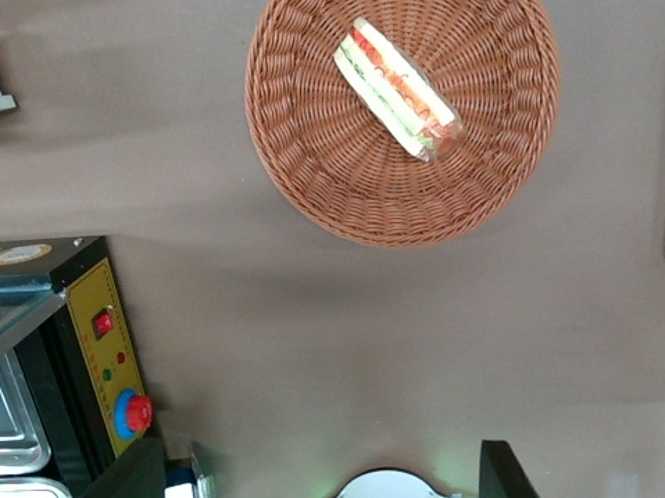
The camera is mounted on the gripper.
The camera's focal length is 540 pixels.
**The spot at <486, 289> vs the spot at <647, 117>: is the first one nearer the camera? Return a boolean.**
false

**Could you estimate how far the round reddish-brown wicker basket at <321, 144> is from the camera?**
approximately 57.3 cm

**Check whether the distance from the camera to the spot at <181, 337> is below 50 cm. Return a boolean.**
false

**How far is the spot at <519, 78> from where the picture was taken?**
approximately 52.0 cm

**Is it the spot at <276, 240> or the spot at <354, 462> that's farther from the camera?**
the spot at <354, 462>

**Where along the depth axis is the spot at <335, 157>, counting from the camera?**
approximately 57.6 cm

